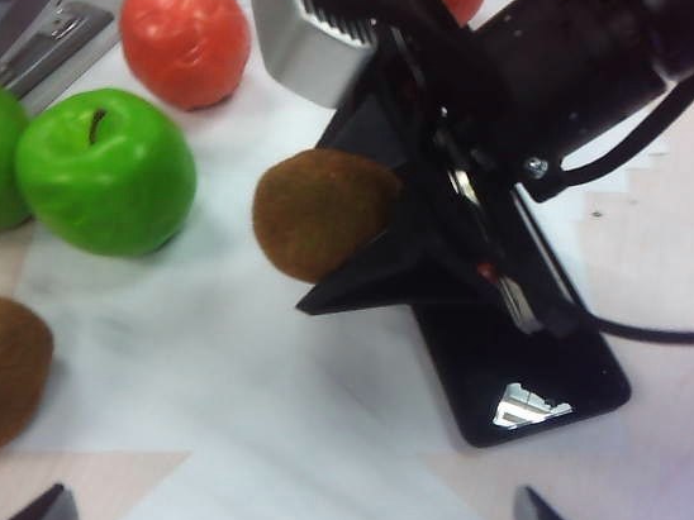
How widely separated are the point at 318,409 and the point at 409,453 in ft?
0.150

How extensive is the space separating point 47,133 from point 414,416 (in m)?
0.212

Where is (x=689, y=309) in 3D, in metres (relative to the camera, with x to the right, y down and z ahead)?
(0.174, 0.025, 0.294)

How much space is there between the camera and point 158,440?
26.0cm

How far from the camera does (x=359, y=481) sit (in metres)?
0.250

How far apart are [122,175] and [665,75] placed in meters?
0.214

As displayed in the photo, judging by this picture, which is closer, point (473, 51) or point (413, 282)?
point (473, 51)

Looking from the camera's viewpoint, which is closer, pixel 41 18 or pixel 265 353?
pixel 265 353

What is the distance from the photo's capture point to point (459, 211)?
0.177 meters

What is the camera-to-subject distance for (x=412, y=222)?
18.8 centimetres

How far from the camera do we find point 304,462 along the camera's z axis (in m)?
0.254

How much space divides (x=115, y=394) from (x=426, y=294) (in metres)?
0.156

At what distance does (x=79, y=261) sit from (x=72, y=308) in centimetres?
2.8

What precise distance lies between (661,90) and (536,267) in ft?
0.230

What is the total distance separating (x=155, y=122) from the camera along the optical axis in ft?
0.897

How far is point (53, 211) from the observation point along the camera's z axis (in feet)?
0.860

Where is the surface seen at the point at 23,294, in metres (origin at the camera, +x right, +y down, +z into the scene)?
(-0.168, 0.018, 0.299)

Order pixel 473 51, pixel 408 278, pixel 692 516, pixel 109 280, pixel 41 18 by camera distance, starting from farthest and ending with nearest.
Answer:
pixel 41 18 > pixel 109 280 > pixel 692 516 > pixel 408 278 > pixel 473 51

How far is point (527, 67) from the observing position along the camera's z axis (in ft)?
0.596

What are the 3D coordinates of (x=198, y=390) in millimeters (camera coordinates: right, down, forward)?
(-70, 62, 272)

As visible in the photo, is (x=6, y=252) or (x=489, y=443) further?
(x=6, y=252)

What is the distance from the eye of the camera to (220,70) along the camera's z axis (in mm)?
332

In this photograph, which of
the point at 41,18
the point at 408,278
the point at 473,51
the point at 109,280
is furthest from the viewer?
the point at 41,18
